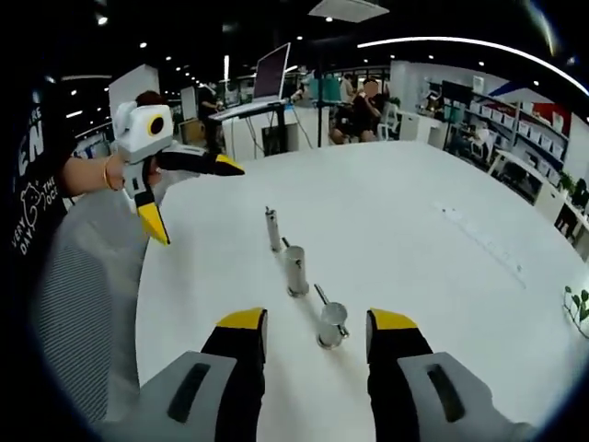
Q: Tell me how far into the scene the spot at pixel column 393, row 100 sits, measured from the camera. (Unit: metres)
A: The depth is 3.358 m.
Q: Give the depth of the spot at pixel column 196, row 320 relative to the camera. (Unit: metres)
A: Somewhere near 0.182 m.
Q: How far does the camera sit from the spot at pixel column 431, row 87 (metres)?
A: Close to 3.260 m.
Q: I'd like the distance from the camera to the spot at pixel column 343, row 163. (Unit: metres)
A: About 0.541 m from the camera.
